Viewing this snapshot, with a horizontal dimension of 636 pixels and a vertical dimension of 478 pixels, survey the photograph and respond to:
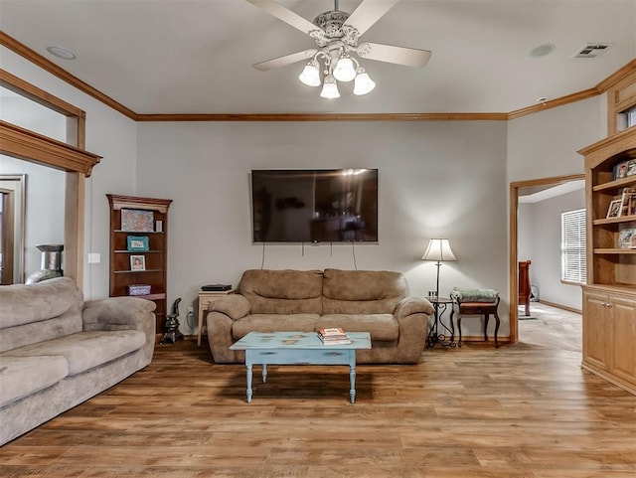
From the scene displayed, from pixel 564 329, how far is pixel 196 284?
536 centimetres

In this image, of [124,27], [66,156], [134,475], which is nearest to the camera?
[134,475]

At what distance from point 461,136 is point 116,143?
14.2 ft

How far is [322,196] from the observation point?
4.66m

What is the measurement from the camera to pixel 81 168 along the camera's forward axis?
12.6 ft

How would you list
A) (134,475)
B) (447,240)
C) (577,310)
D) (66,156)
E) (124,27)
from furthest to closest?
(577,310)
(447,240)
(66,156)
(124,27)
(134,475)

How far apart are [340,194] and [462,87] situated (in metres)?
1.81

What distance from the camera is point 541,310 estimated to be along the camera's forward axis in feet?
23.5

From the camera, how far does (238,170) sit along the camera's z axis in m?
4.82

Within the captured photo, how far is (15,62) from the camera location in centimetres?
318

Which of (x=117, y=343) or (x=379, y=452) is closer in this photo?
(x=379, y=452)

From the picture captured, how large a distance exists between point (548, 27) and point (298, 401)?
3.50 metres

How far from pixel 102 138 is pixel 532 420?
498 cm

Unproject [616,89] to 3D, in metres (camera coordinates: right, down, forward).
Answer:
(3.04, -1.52, 3.70)

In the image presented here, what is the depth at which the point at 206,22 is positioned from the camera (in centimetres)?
280

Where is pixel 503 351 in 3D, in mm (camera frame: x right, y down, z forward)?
(2130, 1290, 4180)

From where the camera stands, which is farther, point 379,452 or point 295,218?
point 295,218

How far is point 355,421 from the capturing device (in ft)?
8.12

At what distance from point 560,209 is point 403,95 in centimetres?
553

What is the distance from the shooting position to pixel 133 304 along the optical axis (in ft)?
11.4

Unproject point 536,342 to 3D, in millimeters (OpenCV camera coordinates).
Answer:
(2753, 1304, 4590)

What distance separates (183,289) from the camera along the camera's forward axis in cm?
480

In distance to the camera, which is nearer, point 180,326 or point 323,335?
point 323,335
